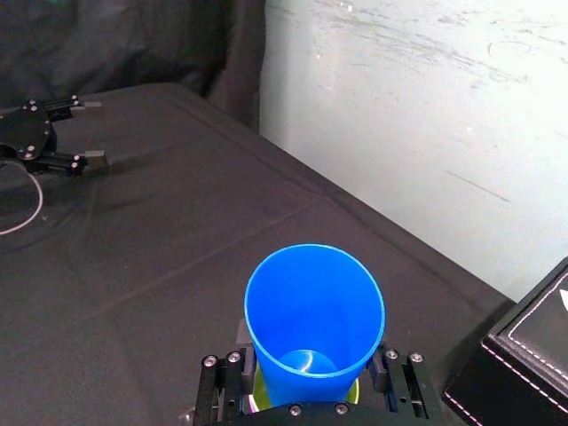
Q: Need to know the nearer one: pixel <146, 270> or pixel <190, 340>.
A: Pixel <190, 340>.
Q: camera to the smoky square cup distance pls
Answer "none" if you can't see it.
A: none
Q: How much distance separates the camera from pixel <85, 408>?
A: 10.7 in.
